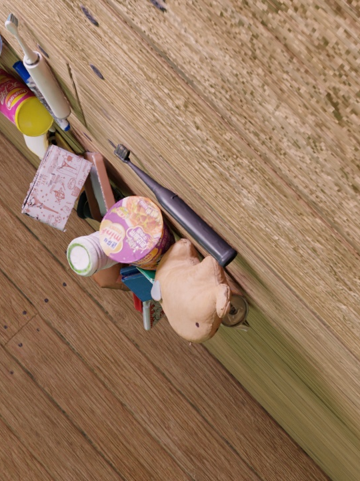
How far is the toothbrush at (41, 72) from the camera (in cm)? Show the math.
Edge pixels: (8, 15), (68, 117)
Actual span parallel to the image plane: about 15.8 cm
Span in pixels = sqrt((68 - 8)^2 + (117 - 15)^2) = 118 px
Focal length: about 610 px
Distance from the camera = focal length * actual span / span in pixels = 610 * 15.8 / 118 = 81.7 cm
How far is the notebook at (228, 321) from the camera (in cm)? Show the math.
Edge pixels: (142, 302), (249, 305)
Actual span parallel to the image plane: about 19.8 cm
Span in pixels = sqrt((249 - 142)^2 + (305 - 302)^2) = 107 px
Distance from the camera = focal length * actual span / span in pixels = 610 * 19.8 / 107 = 112.9 cm
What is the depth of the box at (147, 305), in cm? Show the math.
Edge pixels: (138, 267), (148, 329)
Actual span parallel to the image plane: about 14.9 cm
Span in pixels = sqrt((148 - 138)^2 + (329 - 267)^2) = 63 px
Distance from the camera = focal length * actual span / span in pixels = 610 * 14.9 / 63 = 144.3 cm
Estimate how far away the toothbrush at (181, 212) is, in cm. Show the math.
Edge pixels: (110, 143), (231, 261)
Actual span parallel to the image plane: about 21.3 cm
Span in pixels = sqrt((231 - 110)^2 + (261 - 143)^2) = 169 px
Distance from the camera = focal length * actual span / span in pixels = 610 * 21.3 / 169 = 76.9 cm
